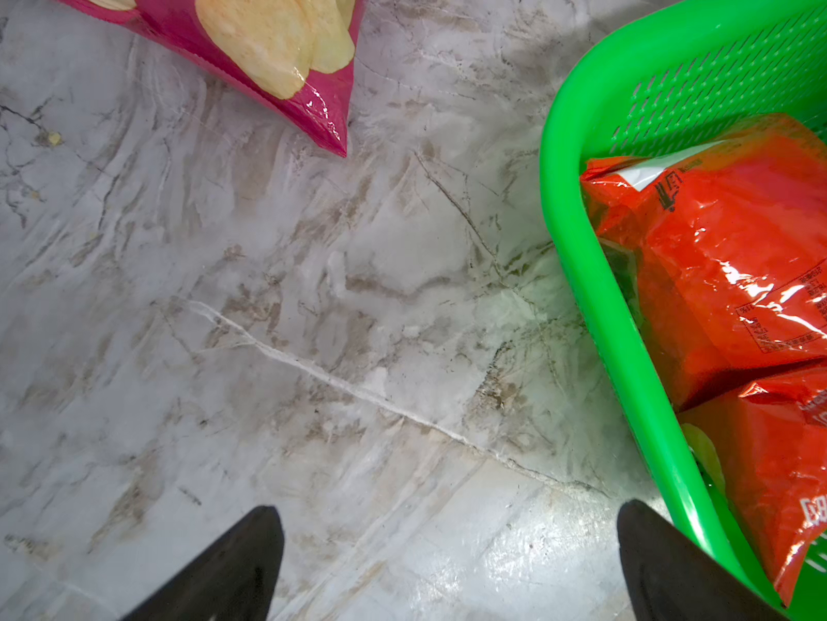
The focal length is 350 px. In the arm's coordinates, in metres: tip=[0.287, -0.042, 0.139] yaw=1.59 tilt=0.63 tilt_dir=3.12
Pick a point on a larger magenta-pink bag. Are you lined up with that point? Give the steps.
Larger magenta-pink bag: at (276, 46)
Going straight down, the gripper lands at: (443, 442)
Error right in the picture ≈ -0.086 m
Error up in the picture ≈ 0.196 m
Picture right, in the arm's axes = (cos(yaw), sin(yaw)) = (cos(1.59), sin(1.59)) = (-0.019, 1.000)
Picture up, in the arm's axes = (-sin(yaw), cos(yaw)) = (-1.000, -0.019)
Move = error right × picture right + error up × picture up = -0.086 × (-0.019, 1.000) + 0.196 × (-1.000, -0.019) = (-0.194, -0.090) m
Target = tip + move = (0.287, -0.042) + (-0.194, -0.090) = (0.093, -0.132) m
Length of the move = √((-0.194)² + (-0.090)²) = 0.214 m
Lined up (within 0.02 m)? 0.214 ≥ 0.02, so no
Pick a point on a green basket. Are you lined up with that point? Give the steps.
Green basket: at (714, 61)
Going straight down, the gripper lands at: (443, 442)
Error right in the picture ≈ 0.128 m
Error up in the picture ≈ 0.176 m
Picture right, in the arm's axes = (cos(yaw), sin(yaw)) = (cos(1.59), sin(1.59)) = (-0.019, 1.000)
Picture up, in the arm's axes = (-sin(yaw), cos(yaw)) = (-1.000, -0.019)
Move = error right × picture right + error up × picture up = 0.128 × (-0.019, 1.000) + 0.176 × (-1.000, -0.019) = (-0.178, 0.125) m
Target = tip + move = (0.287, -0.042) + (-0.178, 0.125) = (0.109, 0.083) m
Length of the move = √((-0.178)² + 0.125²) = 0.218 m
Lined up (within 0.02 m)? 0.218 ≥ 0.02, so no
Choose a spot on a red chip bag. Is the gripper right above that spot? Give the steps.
Red chip bag: at (790, 313)
Going straight down, the gripper lands at: (443, 442)
Error right in the picture ≈ 0.139 m
Error up in the picture ≈ 0.060 m
Picture right, in the arm's axes = (cos(yaw), sin(yaw)) = (cos(1.59), sin(1.59)) = (-0.019, 1.000)
Picture up, in the arm's axes = (-sin(yaw), cos(yaw)) = (-1.000, -0.019)
Move = error right × picture right + error up × picture up = 0.139 × (-0.019, 1.000) + 0.060 × (-1.000, -0.019) = (-0.063, 0.138) m
Target = tip + move = (0.287, -0.042) + (-0.063, 0.138) = (0.224, 0.096) m
Length of the move = √((-0.063)² + 0.138²) = 0.152 m
Lined up (within 0.02 m)? 0.152 ≥ 0.02, so no
